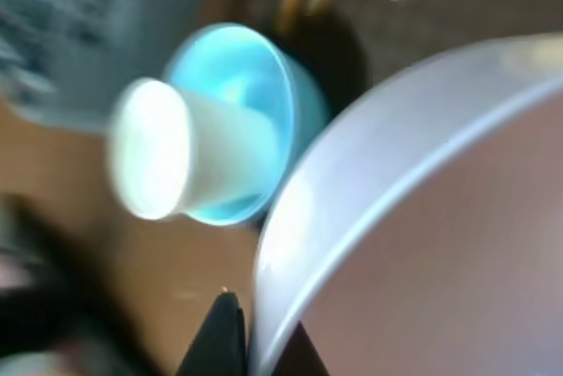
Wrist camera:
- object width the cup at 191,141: 94 millimetres
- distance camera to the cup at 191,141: 263 millimetres
